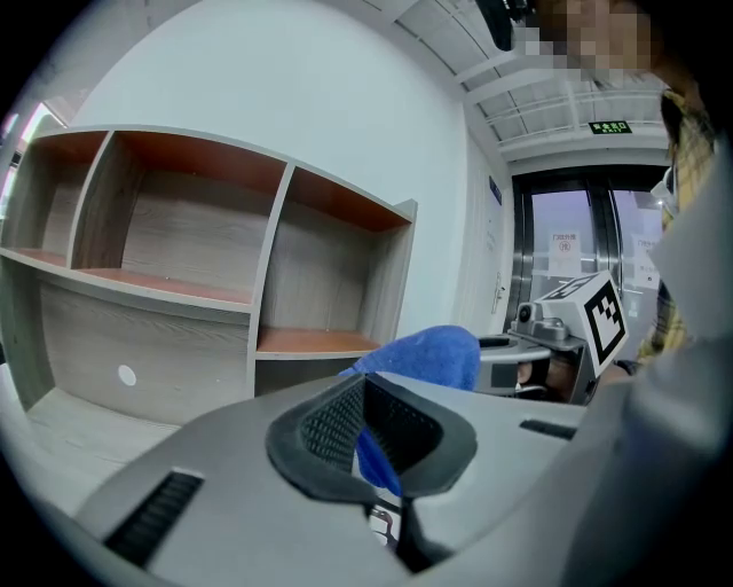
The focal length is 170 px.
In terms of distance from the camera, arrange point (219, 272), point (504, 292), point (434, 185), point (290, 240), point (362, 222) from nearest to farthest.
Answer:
point (219, 272)
point (290, 240)
point (362, 222)
point (434, 185)
point (504, 292)

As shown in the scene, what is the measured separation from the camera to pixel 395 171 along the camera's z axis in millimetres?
487

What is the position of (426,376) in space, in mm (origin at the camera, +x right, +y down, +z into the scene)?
(41, 58, 107)

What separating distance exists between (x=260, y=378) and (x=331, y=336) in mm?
191

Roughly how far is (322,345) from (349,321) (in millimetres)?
156

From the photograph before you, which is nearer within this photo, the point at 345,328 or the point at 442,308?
the point at 345,328

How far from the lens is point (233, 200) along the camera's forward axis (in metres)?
0.262

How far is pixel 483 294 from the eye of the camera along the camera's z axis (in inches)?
42.50

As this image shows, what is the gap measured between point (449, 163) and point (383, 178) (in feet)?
1.536

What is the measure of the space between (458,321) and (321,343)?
0.844m

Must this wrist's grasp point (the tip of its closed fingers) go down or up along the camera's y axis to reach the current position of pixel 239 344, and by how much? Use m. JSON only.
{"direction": "down", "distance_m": 0.053}

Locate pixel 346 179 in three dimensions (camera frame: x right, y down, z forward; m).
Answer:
(-0.051, -0.292, 0.403)

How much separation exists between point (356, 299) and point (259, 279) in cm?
27.6

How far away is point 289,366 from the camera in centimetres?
36.4

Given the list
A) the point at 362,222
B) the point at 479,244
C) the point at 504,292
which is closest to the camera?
the point at 362,222

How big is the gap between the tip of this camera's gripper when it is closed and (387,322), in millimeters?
258

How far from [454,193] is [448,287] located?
0.439 m

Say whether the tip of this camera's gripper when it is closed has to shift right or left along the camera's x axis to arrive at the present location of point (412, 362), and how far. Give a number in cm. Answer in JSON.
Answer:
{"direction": "right", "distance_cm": 2.5}

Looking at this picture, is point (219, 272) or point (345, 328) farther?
point (345, 328)

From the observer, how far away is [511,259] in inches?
54.75

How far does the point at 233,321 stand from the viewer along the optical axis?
282 mm

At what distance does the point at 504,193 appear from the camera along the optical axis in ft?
4.175

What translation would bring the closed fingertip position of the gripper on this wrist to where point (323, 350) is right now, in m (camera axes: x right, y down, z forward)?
(-0.079, 0.044, 0.164)

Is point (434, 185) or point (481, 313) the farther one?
point (481, 313)

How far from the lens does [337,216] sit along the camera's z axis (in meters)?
0.379

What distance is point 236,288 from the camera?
0.290 meters

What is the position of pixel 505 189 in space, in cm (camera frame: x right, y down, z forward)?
(138.3, -101.0, 129.2)
